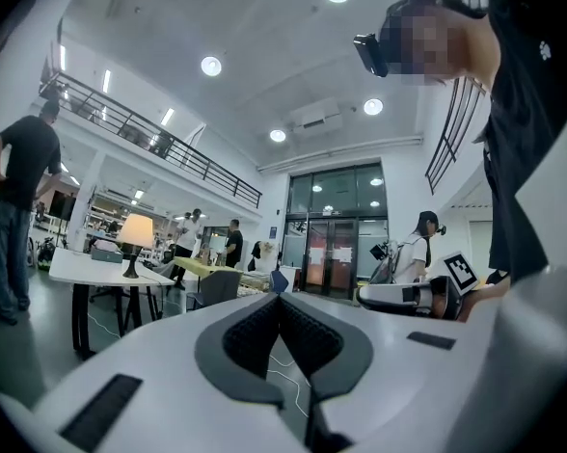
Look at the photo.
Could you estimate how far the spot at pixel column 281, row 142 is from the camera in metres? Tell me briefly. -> Maybe 5.22 m.
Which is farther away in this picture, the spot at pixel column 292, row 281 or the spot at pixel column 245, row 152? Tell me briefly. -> The more distant is the spot at pixel column 245, row 152.
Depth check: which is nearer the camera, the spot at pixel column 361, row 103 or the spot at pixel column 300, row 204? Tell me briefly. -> The closer one is the spot at pixel column 361, row 103.
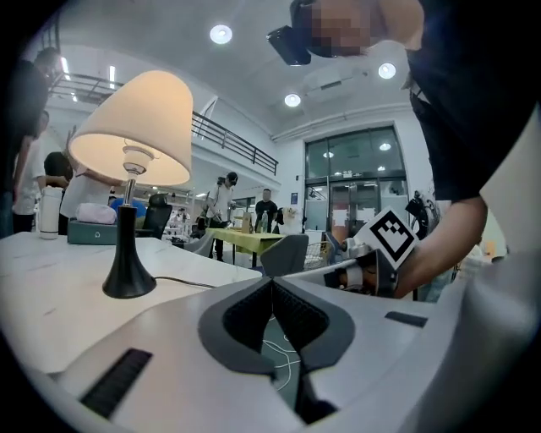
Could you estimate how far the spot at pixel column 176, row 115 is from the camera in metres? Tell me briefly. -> Maybe 0.13 m.
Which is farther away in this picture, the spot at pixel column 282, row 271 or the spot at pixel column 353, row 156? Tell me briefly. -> The more distant is the spot at pixel column 353, row 156.
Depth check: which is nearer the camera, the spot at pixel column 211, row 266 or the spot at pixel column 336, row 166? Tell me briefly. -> The closer one is the spot at pixel column 211, row 266.
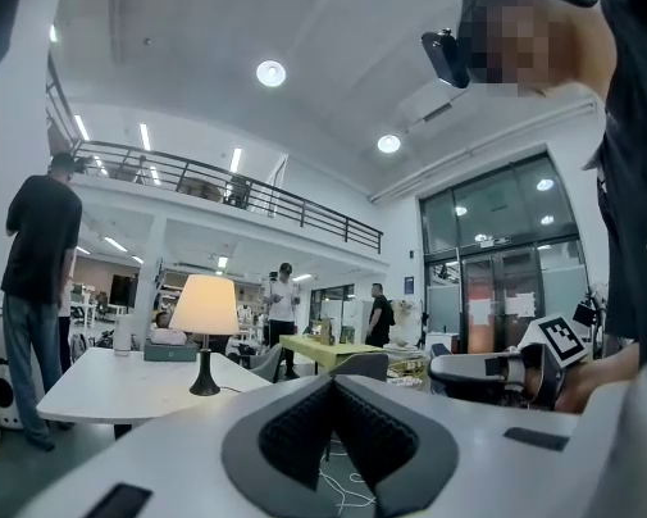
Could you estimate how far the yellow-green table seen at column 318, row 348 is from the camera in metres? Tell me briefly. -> Maybe 1.59 m.
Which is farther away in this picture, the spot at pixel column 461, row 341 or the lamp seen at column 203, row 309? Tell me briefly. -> The more distant is the spot at pixel column 461, row 341.
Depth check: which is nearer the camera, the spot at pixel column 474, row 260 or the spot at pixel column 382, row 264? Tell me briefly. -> The closer one is the spot at pixel column 474, row 260.
